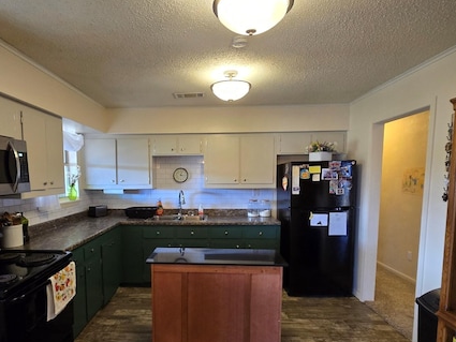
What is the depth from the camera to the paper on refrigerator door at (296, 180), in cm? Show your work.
Opposite edges: (295, 165), (295, 194)
Physical size parallel to the image plane ≈ 35.6 cm
Apparent size = 194 - 165 = 29 px
Focal length ≈ 290 px
Depth = focal length × physical size / apparent size = 290 × 35.6 / 29 = 356.0 cm
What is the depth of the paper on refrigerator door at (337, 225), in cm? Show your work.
Opposite edges: (337, 211), (337, 236)
Physical size parallel to the image plane ≈ 29.6 cm
Apparent size = 236 - 211 = 25 px
Depth = focal length × physical size / apparent size = 290 × 29.6 / 25 = 343.4 cm
